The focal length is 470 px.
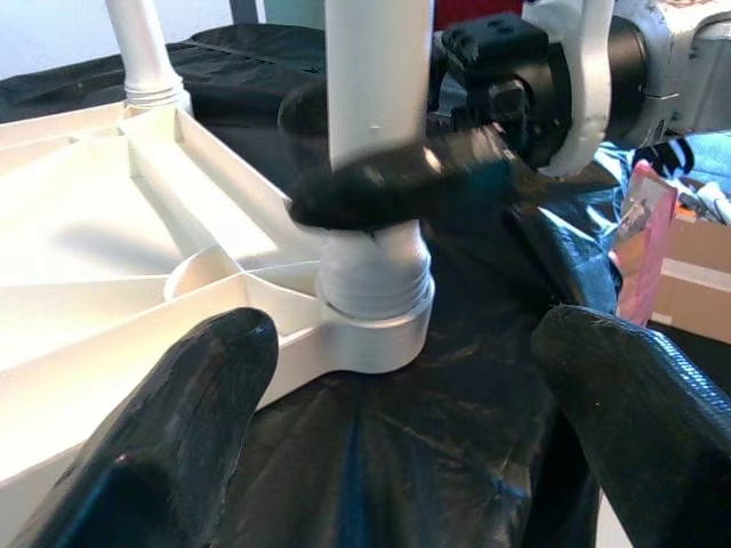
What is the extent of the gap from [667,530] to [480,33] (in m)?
0.15

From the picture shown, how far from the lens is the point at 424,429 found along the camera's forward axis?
0.650 feet

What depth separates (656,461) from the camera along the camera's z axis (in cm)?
6.7

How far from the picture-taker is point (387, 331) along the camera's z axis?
8.18 inches

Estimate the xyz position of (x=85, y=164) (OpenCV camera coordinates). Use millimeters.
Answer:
(-213, -85, 339)

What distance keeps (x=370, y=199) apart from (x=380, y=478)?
10.9 cm

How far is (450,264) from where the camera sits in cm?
27.5

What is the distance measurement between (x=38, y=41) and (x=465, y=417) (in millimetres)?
677

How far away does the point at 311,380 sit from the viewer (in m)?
0.21

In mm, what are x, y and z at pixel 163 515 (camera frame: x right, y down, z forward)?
(-27, 31, 60)

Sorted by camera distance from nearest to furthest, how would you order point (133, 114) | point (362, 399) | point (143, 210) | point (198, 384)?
point (198, 384)
point (362, 399)
point (143, 210)
point (133, 114)

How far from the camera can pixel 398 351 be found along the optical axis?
214 millimetres

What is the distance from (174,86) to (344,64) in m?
0.32

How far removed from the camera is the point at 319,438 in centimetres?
19.2

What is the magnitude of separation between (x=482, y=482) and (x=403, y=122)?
0.14 metres

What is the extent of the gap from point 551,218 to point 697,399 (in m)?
0.23

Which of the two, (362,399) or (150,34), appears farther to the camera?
(150,34)

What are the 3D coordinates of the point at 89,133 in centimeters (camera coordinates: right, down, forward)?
(-22.8, -11.8, 36.9)

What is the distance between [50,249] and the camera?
274 mm

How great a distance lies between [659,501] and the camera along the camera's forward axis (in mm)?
67

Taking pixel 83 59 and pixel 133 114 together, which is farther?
pixel 83 59

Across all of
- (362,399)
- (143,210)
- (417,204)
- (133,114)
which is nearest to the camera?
(417,204)

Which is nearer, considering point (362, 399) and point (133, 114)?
point (362, 399)
